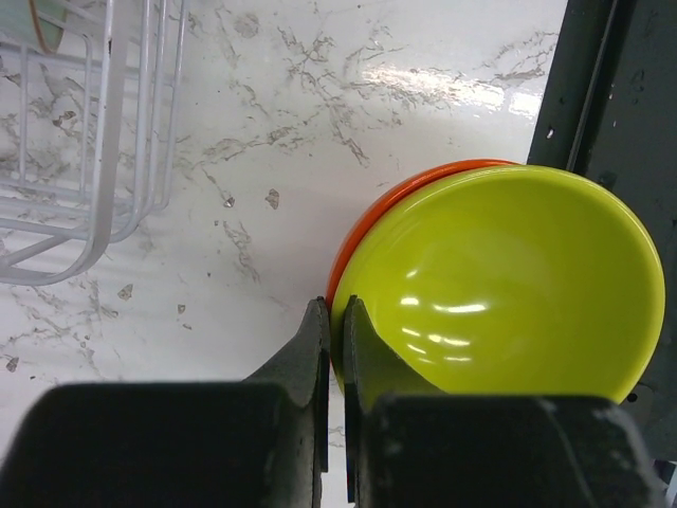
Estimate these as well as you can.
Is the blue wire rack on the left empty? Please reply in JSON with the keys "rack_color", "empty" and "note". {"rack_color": "white", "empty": false, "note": "The rack is white, not blue, and a pale green item is partly visible in it at the top left."}
Could you estimate how far the spot at (424, 224) is from the camera, in centimetres? Answer in a sentence. The spot at (424, 224) lies at roughly 15.9 cm from the camera.
Tell me the distance from the viewpoint to the black base rail at (603, 105). Use centimetres. Answer in a sentence. The camera sees the black base rail at (603, 105) at a depth of 23.2 cm.
What is the depth value of the spot at (452, 127), in centimetres? Answer in a sentence. Measured from the camera, the spot at (452, 127) is 23.3 cm away.
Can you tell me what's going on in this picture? A dark two-fingered gripper is at the rim of a shiny lime-green bowl with an orange one behind it, on a marble-patterned surface with a white wire rack on the left and a black metal piece on the right.
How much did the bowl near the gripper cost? The photo doesn't show what it cost.
